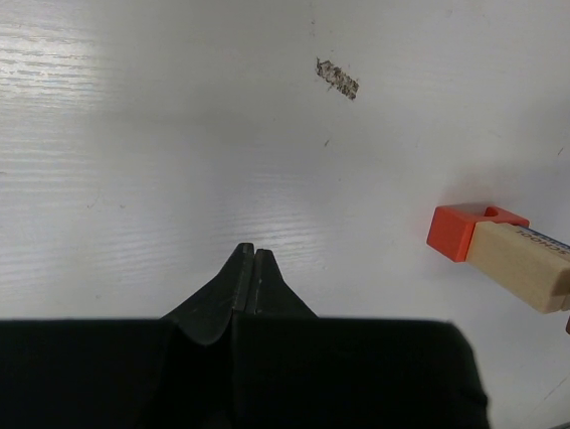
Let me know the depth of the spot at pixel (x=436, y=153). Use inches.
10.5in
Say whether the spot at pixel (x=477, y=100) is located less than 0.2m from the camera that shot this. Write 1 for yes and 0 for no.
0
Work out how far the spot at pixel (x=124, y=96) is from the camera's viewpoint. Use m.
0.185m
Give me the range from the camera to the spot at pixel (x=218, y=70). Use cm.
19.6cm
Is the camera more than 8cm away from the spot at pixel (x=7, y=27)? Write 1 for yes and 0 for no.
1
